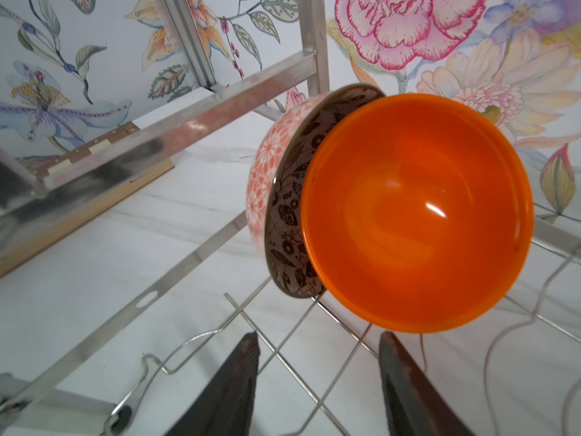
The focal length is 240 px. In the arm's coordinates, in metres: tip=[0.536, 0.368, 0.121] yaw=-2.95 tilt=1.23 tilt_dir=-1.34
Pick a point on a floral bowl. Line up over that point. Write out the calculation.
Floral bowl: pixel (296, 133)
Where the gripper would land: (330, 395)
Offset right in the image ≈ -0.003 m
Offset up in the image ≈ 0.056 m
Image right, in the arm's axes = (cos(yaw), sin(yaw)) = (cos(-2.95), sin(-2.95)) = (-0.982, -0.190)
Image up, in the arm's axes = (-sin(yaw), cos(yaw)) = (0.190, -0.982)
Move = offset right × image right + offset up × image up = -0.003 × (-0.982, -0.190) + 0.056 × (0.190, -0.982) = (0.014, -0.054) m
Target = tip + move = (0.536, 0.368) + (0.014, -0.054) = (0.550, 0.314) m
Distance to move = √(0.014² + (-0.054)²) = 0.056 m
Lined up already (within 0.02 m)? 0.056 ≥ 0.02, so no
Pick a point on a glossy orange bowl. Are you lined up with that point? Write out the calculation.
Glossy orange bowl: pixel (417, 200)
Where the gripper would land: (330, 395)
Offset right in the image ≈ 0.058 m
Offset up in the image ≈ 0.074 m
Image right, in the arm's axes = (cos(yaw), sin(yaw)) = (cos(-2.95), sin(-2.95)) = (-0.982, -0.190)
Image up, in the arm's axes = (-sin(yaw), cos(yaw)) = (0.190, -0.982)
Move = offset right × image right + offset up × image up = 0.058 × (-0.982, -0.190) + 0.074 × (0.190, -0.982) = (-0.043, -0.084) m
Target = tip + move = (0.536, 0.368) + (-0.043, -0.084) = (0.493, 0.284) m
Distance to move = √((-0.043)² + (-0.084)²) = 0.094 m
Lined up (within 0.02 m)? 0.094 ≥ 0.02, so no
